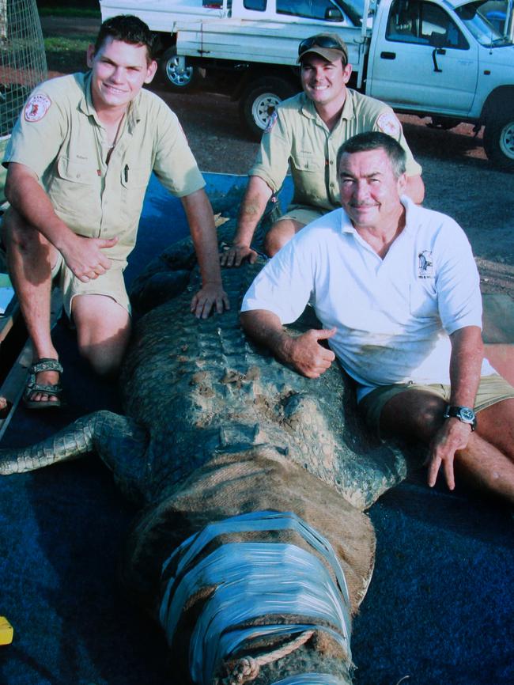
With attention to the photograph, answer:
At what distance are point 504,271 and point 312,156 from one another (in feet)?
7.24

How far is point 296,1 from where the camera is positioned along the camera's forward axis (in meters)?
9.63

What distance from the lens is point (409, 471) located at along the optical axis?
320 centimetres

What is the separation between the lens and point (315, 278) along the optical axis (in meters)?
3.30

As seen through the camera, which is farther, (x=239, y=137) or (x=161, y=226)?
(x=239, y=137)

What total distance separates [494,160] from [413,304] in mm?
6821

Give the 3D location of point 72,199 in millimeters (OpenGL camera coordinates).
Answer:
(-918, 709, -3789)

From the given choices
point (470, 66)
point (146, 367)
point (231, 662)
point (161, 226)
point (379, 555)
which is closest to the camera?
point (231, 662)

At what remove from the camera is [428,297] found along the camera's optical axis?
3217 mm

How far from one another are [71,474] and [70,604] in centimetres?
71

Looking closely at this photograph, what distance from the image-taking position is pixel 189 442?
2.77 meters

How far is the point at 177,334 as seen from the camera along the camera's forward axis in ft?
11.5

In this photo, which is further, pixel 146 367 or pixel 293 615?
pixel 146 367

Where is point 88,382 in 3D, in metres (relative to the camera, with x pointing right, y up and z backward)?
(-0.83, -0.20, -3.77)

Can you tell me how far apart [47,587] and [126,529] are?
339 mm

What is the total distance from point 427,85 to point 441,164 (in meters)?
1.04

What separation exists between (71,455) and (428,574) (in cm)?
145

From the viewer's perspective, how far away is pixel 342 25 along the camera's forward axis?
31.4 ft

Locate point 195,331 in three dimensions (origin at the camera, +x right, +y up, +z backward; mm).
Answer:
(-277, 52, -3445)

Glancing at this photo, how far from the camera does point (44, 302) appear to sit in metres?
3.70

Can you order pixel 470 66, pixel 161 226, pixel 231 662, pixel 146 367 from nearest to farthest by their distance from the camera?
pixel 231 662
pixel 146 367
pixel 161 226
pixel 470 66

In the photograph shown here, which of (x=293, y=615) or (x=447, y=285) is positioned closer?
(x=293, y=615)

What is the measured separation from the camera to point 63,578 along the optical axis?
2578 millimetres
